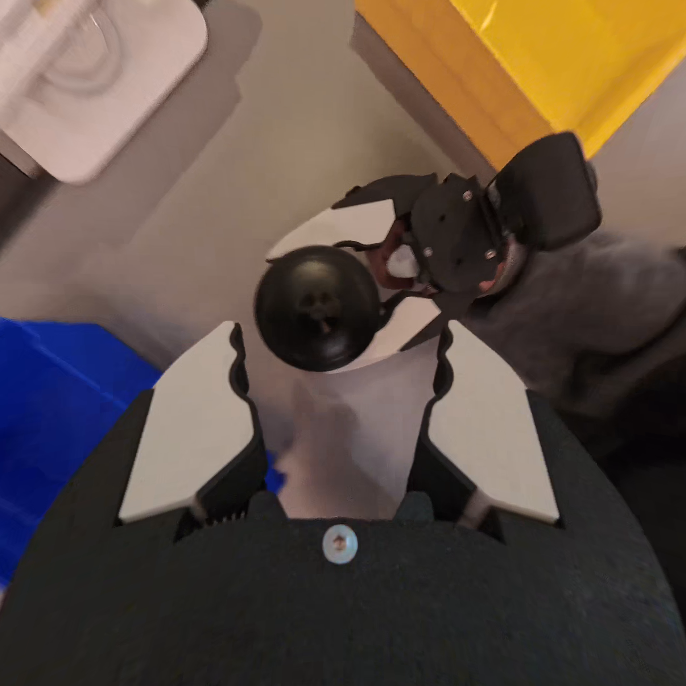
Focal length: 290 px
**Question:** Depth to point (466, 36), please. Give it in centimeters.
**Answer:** That's 23.1 cm.

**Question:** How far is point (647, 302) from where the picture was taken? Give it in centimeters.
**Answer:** 27.3 cm or so.

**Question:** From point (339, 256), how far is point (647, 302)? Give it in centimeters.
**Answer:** About 31.7 cm apart.

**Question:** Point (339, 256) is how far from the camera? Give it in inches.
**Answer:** Looks like 5.6 in.

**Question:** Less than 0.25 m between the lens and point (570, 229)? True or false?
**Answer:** true

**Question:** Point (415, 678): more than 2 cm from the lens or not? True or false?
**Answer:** true

